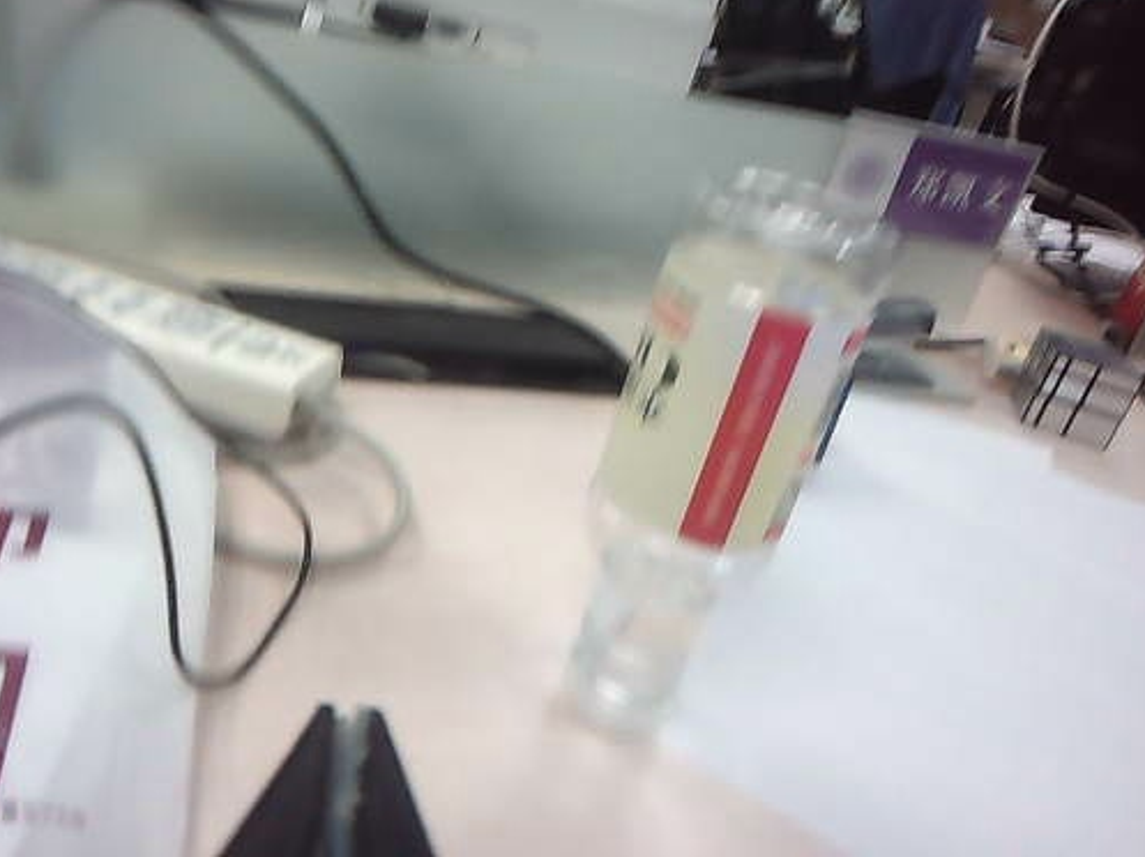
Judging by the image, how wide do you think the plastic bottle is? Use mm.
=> 60 mm
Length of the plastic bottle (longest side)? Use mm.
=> 197 mm
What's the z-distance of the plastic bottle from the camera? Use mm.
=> 297 mm
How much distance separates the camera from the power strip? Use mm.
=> 466 mm
